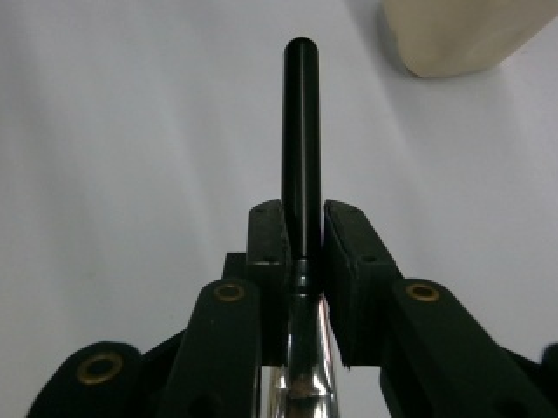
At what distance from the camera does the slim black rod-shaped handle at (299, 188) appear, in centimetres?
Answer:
~9.2 centimetres
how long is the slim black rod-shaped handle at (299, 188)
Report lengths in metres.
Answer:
~0.057 metres
